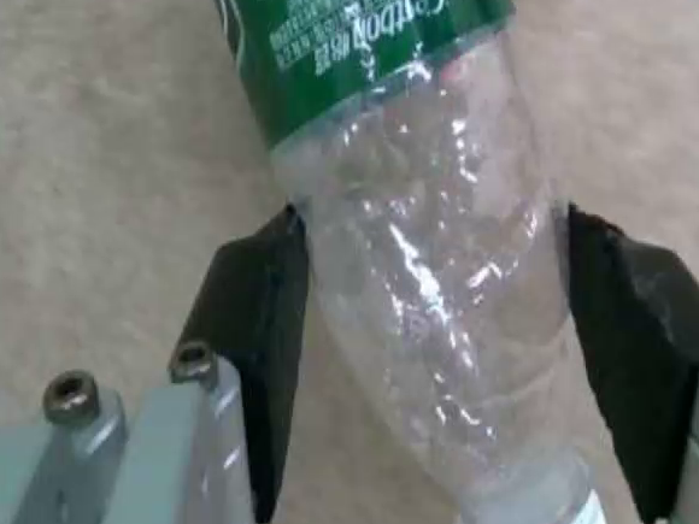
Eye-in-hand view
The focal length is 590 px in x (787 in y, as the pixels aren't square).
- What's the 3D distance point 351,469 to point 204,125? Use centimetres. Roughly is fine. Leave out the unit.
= 9
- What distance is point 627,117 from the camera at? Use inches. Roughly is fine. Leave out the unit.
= 8
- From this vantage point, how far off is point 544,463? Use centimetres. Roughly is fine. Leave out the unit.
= 12
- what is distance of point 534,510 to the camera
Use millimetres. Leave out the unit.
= 120
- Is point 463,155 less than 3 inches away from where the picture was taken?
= No.
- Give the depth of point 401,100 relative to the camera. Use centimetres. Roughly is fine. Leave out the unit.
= 11
